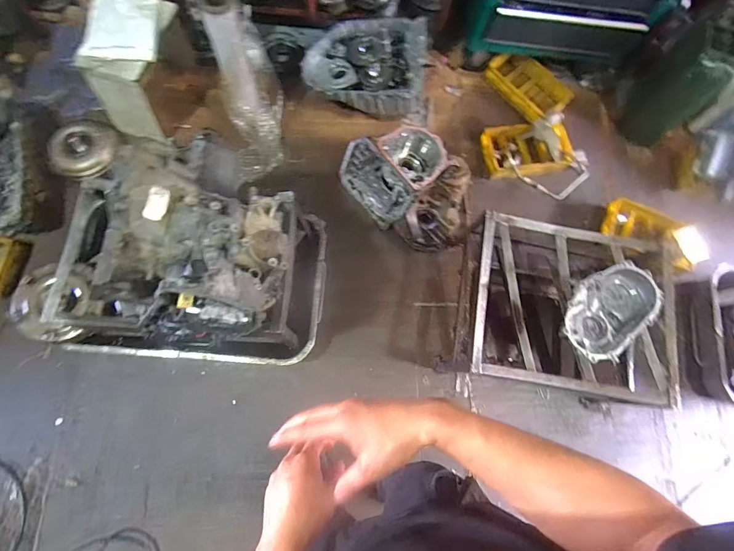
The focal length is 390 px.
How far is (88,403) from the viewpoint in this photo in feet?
4.270

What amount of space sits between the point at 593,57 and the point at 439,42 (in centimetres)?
64.3

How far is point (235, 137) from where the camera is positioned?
1.607 metres

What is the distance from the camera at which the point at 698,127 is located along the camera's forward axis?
1.706 m

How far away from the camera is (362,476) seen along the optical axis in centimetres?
37.9

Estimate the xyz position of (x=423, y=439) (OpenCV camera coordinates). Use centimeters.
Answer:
(5.6, 16.1, 38.1)

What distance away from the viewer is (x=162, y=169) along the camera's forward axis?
2.700 ft

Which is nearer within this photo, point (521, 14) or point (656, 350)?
point (656, 350)

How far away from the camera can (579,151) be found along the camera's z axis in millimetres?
1677

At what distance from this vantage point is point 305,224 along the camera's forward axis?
127.1cm

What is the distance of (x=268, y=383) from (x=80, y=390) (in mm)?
638

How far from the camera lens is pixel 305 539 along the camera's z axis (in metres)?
0.391

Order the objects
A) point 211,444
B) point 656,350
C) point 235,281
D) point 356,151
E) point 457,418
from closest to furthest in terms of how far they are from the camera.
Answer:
point 457,418
point 235,281
point 656,350
point 211,444
point 356,151

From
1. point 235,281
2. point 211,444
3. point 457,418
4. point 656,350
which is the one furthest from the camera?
point 211,444

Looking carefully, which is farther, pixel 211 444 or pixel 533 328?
pixel 533 328

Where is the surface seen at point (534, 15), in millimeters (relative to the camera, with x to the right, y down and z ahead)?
(660, -1027, 1528)

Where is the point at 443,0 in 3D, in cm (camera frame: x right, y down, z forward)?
(31.4, -113.7, 160.1)

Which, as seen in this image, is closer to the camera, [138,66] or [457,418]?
[457,418]

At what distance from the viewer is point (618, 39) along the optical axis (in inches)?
60.96

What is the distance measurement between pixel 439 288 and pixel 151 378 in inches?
41.45

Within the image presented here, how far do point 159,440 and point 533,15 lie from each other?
2.085m

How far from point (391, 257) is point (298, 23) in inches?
45.65

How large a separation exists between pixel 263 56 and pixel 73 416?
4.753 ft
